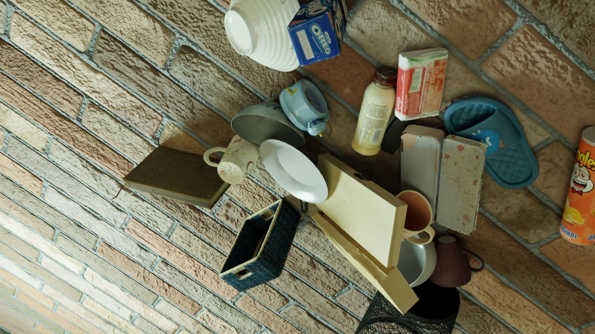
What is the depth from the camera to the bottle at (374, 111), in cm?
76.7
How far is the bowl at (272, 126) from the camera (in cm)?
83.4
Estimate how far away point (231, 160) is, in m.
0.870
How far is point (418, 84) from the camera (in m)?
0.690
